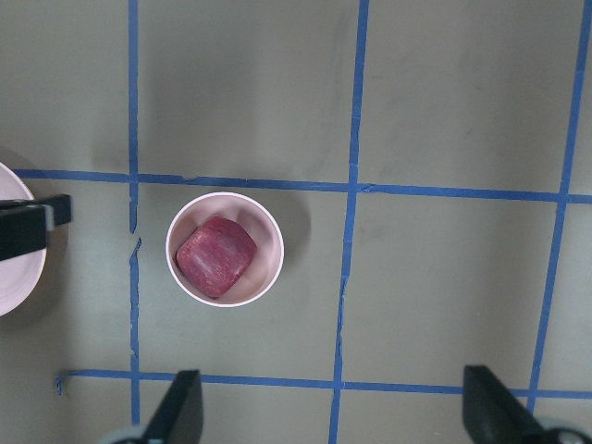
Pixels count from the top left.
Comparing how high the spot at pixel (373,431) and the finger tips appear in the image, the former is lower.
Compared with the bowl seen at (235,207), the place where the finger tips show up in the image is lower.
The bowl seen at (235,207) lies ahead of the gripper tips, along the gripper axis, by 0.323 m.
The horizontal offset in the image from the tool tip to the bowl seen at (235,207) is 0.084 m to the left.
